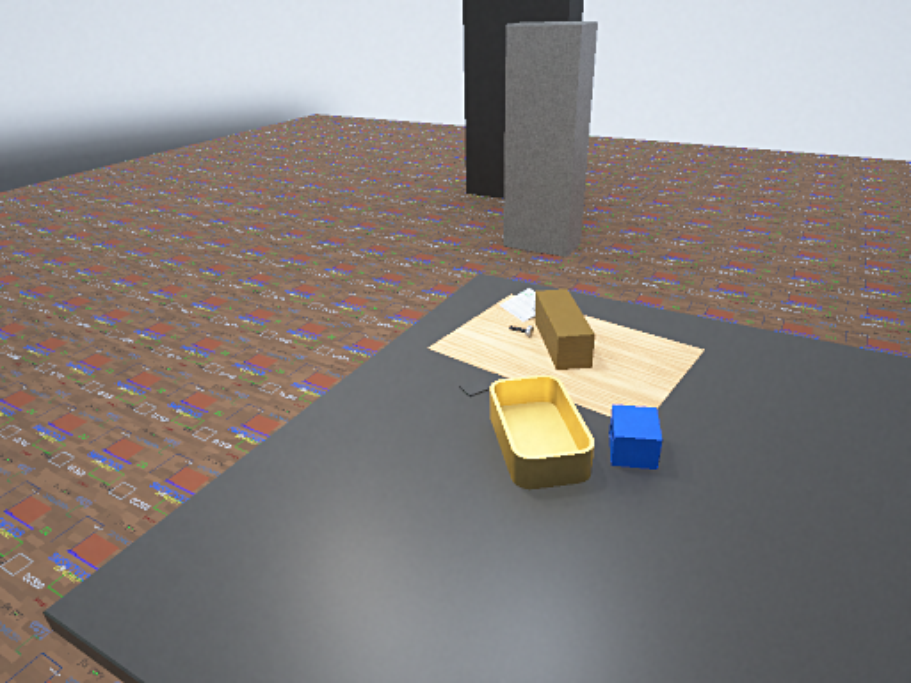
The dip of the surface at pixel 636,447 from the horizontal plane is 88 deg.
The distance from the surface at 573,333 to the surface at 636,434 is 223 millimeters.
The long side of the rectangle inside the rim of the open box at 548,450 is 155 millimeters.
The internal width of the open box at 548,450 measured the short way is 87 millimeters.
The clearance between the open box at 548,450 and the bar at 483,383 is 43 millimeters.
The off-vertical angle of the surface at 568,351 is 0 deg.
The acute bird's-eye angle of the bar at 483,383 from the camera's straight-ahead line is 60 deg.
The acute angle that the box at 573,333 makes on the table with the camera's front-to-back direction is 5 deg.
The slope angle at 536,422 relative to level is 0 deg.
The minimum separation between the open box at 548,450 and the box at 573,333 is 85 millimeters.
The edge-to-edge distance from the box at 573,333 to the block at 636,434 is 153 millimeters.
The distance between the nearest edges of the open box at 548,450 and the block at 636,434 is 26 millimeters.
